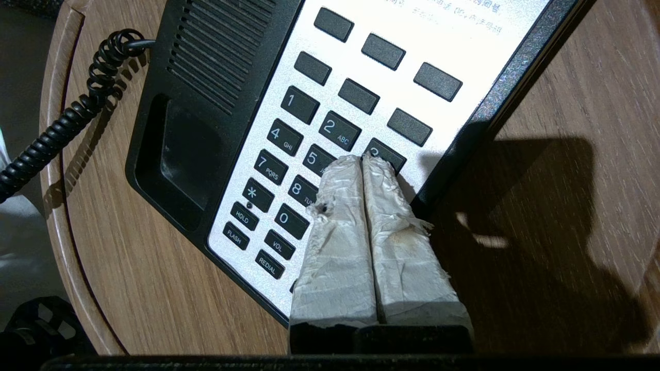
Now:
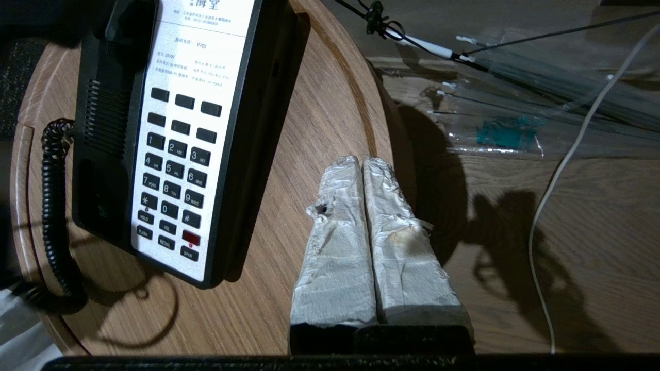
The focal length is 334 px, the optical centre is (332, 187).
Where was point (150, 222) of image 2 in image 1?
[251, 227]
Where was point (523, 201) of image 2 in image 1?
hidden
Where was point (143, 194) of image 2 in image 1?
[251, 181]
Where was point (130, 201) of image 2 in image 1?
[223, 183]
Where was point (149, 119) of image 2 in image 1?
[298, 64]
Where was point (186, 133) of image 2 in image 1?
[368, 110]
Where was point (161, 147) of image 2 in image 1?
[307, 119]
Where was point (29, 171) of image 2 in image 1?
[70, 75]
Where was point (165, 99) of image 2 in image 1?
[341, 35]
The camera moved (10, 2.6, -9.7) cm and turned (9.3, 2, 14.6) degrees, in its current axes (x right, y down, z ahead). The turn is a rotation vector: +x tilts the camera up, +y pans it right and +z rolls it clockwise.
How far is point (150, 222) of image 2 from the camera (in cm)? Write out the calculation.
In image 1: (251, 227)
Lens distortion: small
Corrected for the turn = (251, 227) rotated by (-9.3, -2, -14.6) degrees = (256, 306)
Disparity in x = 256 - 150 = 106 px
Pixels from centre = 256 - 332 = -76 px
Depth = (focal length * move right - pixels from centre * move ahead) / disparity = (334 * 10 - (-76) * (-9.7)) / 106 = (3340 - 737.2) / 106 = 2602.8 / 106 = 24.6 cm
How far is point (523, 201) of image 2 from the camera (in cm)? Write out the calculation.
In image 1: hidden, so can't triangulate
Depth by eye: about 71.2 cm
